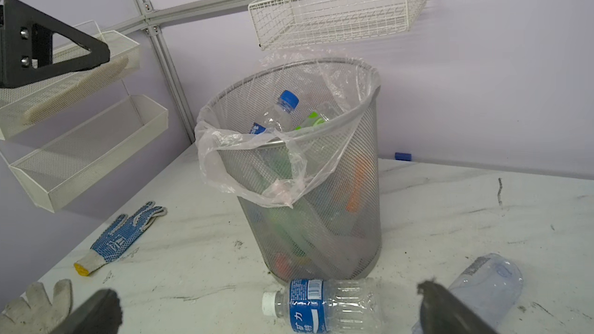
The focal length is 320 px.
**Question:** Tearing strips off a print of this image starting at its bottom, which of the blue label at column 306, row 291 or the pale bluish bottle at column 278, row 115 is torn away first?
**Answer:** The blue label.

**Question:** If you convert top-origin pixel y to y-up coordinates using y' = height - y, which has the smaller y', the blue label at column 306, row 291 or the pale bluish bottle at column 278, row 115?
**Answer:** The blue label.

